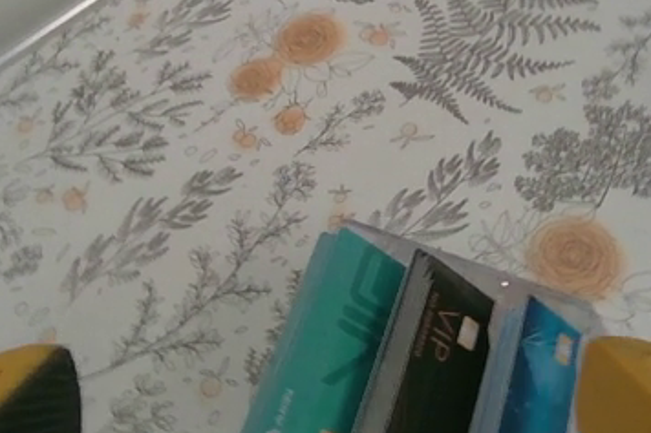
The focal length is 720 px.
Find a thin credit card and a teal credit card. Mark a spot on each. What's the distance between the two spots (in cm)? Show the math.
Thin credit card: pixel (447, 355), depth ≈ 26.6 cm
Teal credit card: pixel (311, 388), depth ≈ 25.3 cm
Gap across the image ≈ 5.1 cm
Depth gap = 26.6 - 25.3 = 1.3 cm
Distance = √(gap across the image² + depth gap²) = √(5.1² + 1.3²) = 5.3 cm
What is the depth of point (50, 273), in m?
0.372
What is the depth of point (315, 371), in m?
0.256
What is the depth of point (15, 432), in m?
0.077
